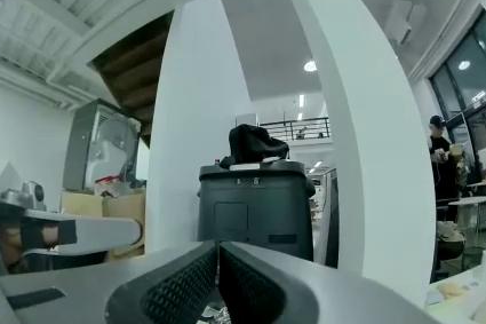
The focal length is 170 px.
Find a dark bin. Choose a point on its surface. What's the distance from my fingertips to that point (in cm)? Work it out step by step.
Where the fingertips would meet: at (208, 234), depth ≈ 10.7 cm
Dark bin: at (255, 195), depth ≈ 71.7 cm
Forward = object depth - fingertip depth = 71.7 - 10.7 = 61.0 cm
Right of the fingertips ≈ 16.0 cm
Down from the fingertips ≈ 12.6 cm
Total distance = √(forward² + right² + down²) = √(61.0² + 16.0² + 12.6²) = 64.3 cm
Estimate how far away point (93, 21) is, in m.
1.313
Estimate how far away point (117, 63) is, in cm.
174.1
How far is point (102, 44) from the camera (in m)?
1.397
